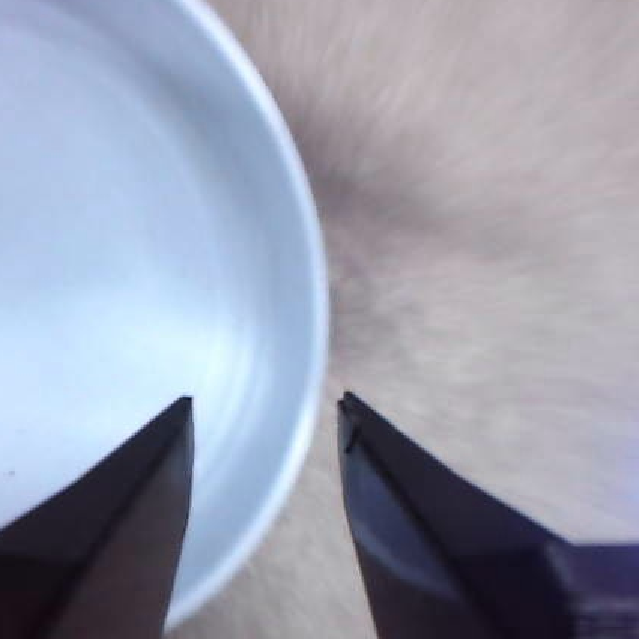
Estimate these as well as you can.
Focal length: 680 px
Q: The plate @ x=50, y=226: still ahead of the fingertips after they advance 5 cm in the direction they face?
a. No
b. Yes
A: b
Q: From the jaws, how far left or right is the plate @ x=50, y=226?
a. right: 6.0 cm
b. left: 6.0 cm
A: b
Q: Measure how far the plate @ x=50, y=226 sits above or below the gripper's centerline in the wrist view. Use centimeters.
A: Up: 1.9 cm.
